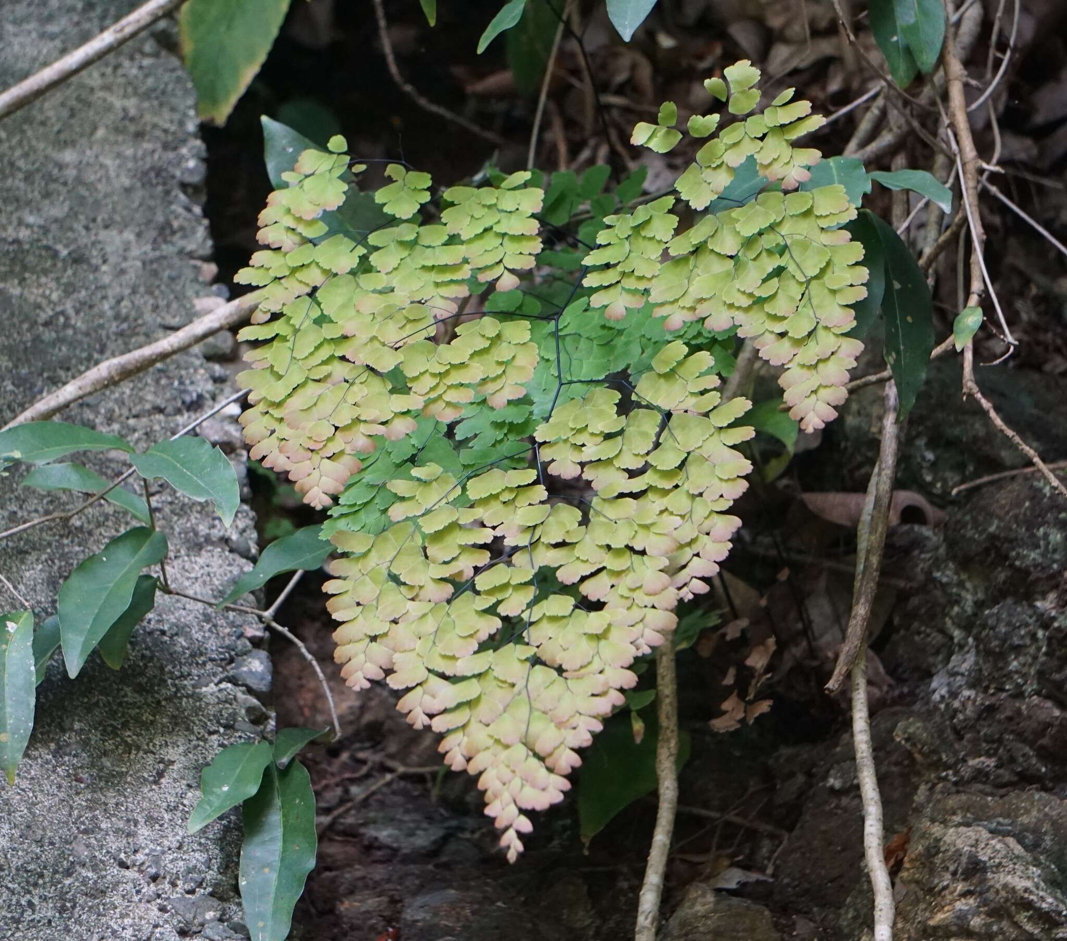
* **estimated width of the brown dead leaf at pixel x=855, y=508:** 2.0 cm
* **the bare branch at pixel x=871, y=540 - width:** 1.3 cm
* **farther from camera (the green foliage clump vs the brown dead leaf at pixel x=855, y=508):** The brown dead leaf
